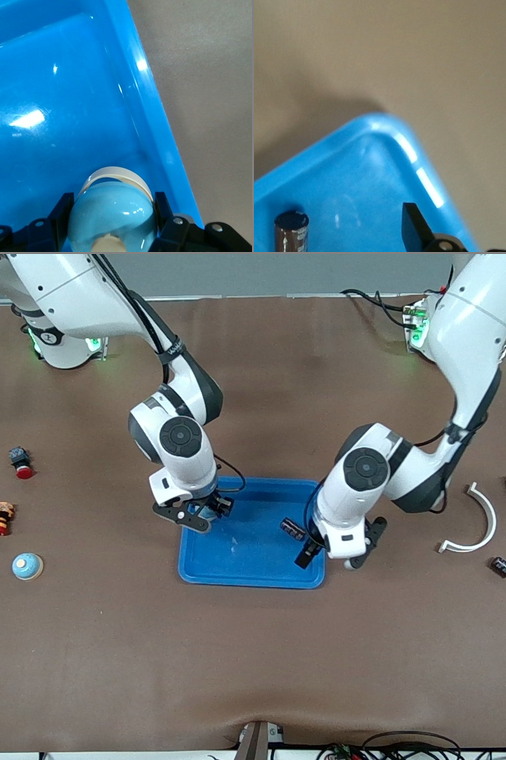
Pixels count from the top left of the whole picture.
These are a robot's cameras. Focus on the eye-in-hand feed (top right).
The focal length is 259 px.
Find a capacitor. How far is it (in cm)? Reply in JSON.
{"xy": [291, 242], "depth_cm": 21.1}
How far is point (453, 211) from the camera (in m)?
0.222
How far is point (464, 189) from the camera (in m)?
0.253
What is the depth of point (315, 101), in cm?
21.8
